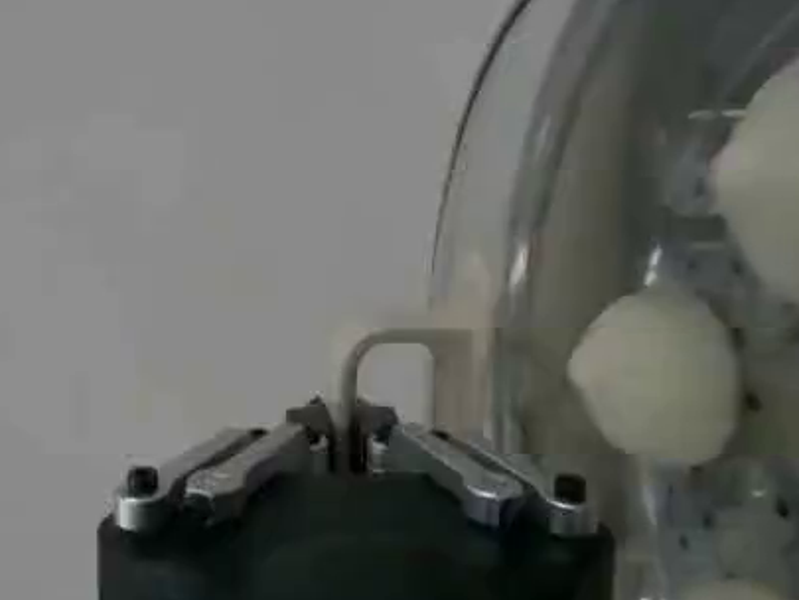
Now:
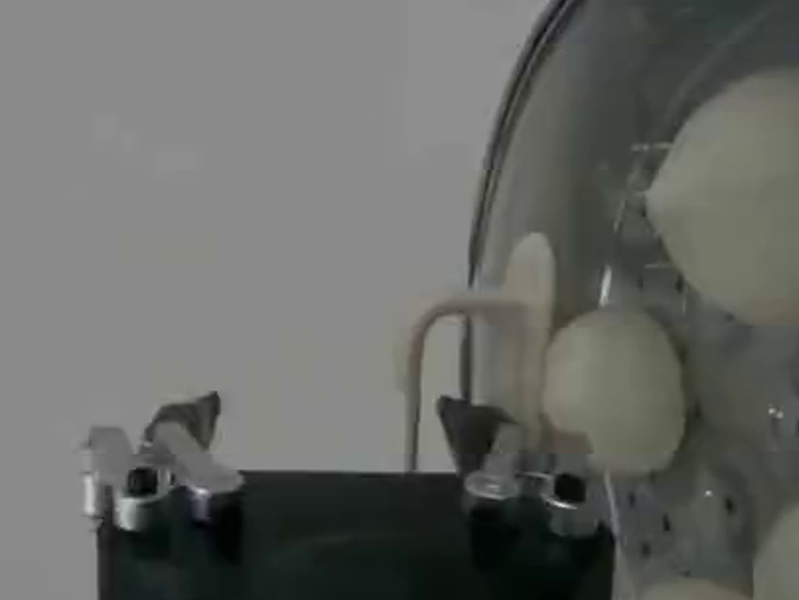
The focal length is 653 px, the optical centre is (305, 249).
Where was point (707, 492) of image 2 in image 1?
[757, 491]
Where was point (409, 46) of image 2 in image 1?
[450, 3]
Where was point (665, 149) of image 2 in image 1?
[735, 117]
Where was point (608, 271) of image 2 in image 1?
[657, 249]
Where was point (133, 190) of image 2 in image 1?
[160, 153]
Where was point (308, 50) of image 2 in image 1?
[343, 7]
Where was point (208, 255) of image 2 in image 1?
[236, 221]
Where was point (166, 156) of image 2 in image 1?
[194, 119]
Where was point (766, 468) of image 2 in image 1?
out of view
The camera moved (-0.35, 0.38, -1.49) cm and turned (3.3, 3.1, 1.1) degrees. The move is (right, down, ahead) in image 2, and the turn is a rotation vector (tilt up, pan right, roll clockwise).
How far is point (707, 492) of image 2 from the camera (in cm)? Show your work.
In image 1: (757, 491)
Lens distortion: small
Without the rotation = (757, 491) rotated by (-3.3, -3.1, -1.1) degrees = (721, 517)
Parallax in y = 517 − 492 = 25 px
Pixels from centre = 517 − 249 = 268 px
Depth = (focal length × move down − pixels from centre × move ahead) / parallax = (653 × 0.38 − 268 × (-1.49)) / 25 = (248.14 − (-399.32)) / 25 = 647.46 / 25 = 25.9 cm
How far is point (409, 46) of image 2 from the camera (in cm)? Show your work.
In image 1: (450, 3)
Lens distortion: small
Without the rotation = (450, 3) rotated by (-3.3, -3.1, -1.1) degrees = (407, 45)
Parallax in x = 407 − 409 = -2 px, too small to triangulate
Depth ≈ 48.3 cm
